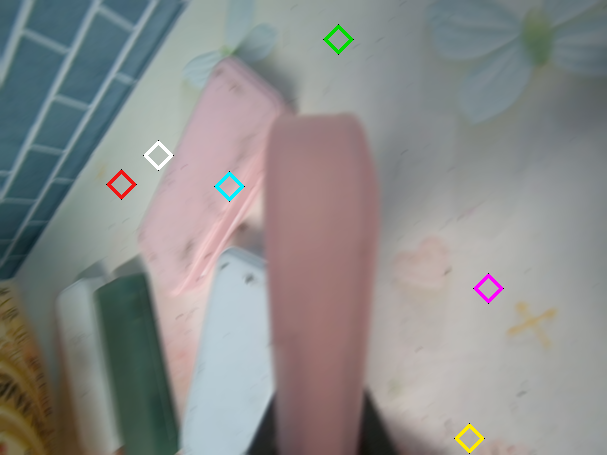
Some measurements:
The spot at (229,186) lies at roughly 8.5 in from the camera.
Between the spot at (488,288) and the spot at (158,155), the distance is 13.7 in.
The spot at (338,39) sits 8.1 in from the camera.
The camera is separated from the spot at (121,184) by 13.8 in.
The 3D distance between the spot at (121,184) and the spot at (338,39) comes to 12.5 in.
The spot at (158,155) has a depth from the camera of 12.4 in.
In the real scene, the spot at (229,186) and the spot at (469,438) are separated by 9.4 in, point to point.
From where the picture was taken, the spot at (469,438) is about 6.1 in away.
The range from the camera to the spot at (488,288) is 6.0 in.
